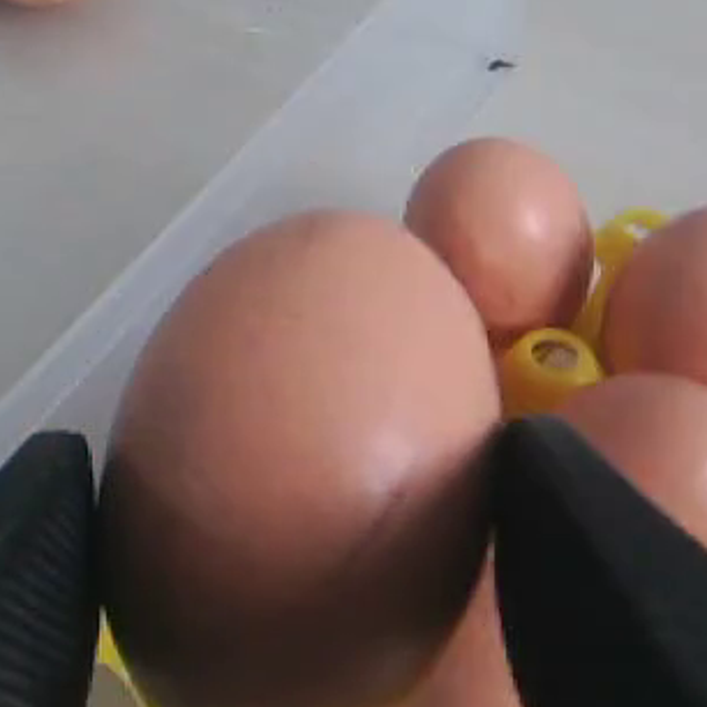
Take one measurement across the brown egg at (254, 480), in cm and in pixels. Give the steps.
Real span: about 3.7 cm
Edge pixels: (109, 454), (487, 523)
Span in the image = sqrt((487 - 109)^2 + (523 - 454)^2) = 384 px
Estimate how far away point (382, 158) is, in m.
0.325
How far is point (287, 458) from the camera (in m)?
0.099
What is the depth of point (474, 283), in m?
0.243
